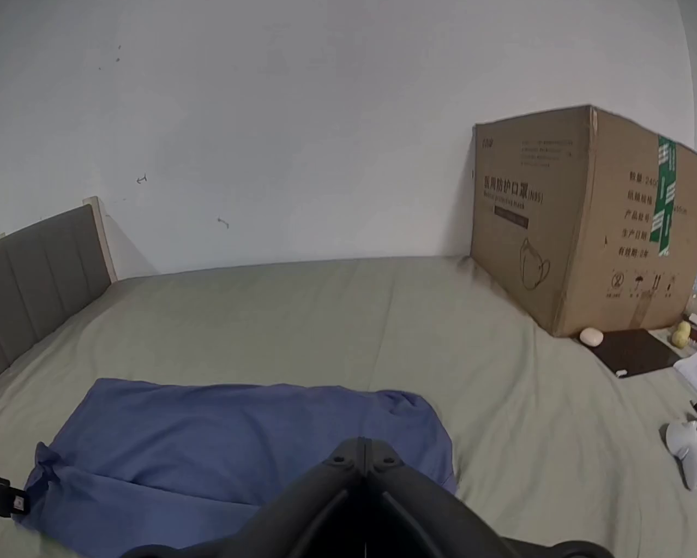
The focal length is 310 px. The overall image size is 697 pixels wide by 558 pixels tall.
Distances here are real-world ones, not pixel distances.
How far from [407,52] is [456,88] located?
8.39 inches

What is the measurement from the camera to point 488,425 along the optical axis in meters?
0.377

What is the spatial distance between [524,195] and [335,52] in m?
0.769

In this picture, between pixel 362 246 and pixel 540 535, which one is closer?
pixel 540 535

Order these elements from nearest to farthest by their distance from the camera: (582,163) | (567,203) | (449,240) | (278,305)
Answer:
1. (582,163)
2. (567,203)
3. (278,305)
4. (449,240)

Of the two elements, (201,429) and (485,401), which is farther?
(485,401)

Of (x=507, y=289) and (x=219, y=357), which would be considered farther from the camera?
(x=507, y=289)

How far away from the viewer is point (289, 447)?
34.5cm

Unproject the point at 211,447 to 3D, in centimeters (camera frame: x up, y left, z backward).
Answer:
(-22.1, 18.8, -35.2)

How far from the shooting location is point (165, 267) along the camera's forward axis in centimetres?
115.7

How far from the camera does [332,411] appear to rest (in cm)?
38.9

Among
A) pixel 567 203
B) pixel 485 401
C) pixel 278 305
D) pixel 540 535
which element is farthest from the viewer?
pixel 278 305

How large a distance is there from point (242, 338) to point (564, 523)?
649 mm

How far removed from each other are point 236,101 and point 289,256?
2.002 ft

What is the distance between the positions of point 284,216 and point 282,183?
11.9cm

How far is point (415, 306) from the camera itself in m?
0.744

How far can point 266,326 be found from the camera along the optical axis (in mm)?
682

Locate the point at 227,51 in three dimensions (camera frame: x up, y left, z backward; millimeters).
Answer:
(822, 433, -875)

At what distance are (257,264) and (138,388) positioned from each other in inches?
28.48

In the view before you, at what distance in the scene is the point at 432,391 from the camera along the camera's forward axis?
0.455 m

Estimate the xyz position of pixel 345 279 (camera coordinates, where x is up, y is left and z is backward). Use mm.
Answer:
(0, 9, -931)

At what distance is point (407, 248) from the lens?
1.146 meters

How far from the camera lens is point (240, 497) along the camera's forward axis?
28.2cm
